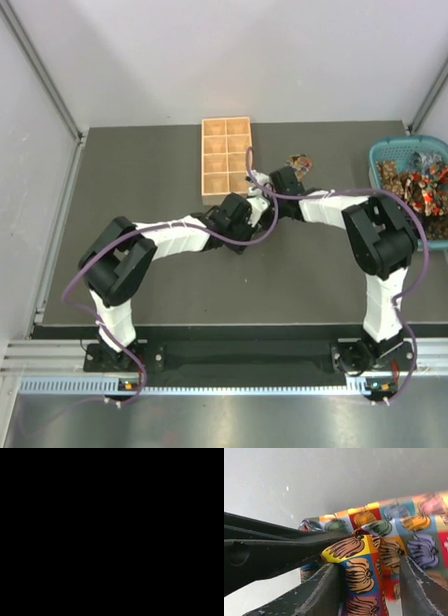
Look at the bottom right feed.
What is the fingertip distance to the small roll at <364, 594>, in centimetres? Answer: Approx. 2.1 cm.
